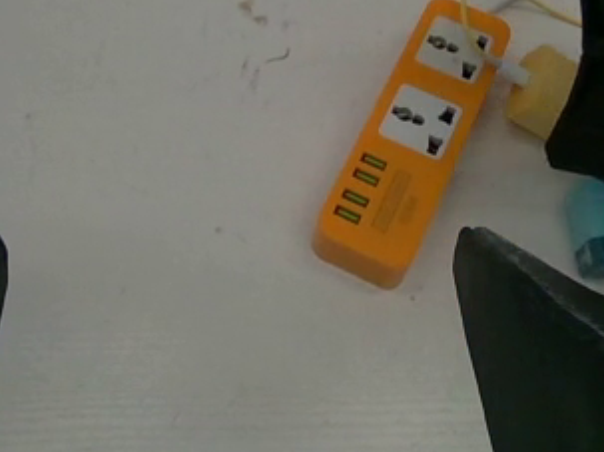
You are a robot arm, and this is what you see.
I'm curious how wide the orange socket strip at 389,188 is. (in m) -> 0.048
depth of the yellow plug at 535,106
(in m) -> 0.398
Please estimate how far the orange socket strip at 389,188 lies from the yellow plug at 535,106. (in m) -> 0.091
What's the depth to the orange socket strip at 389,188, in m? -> 0.373
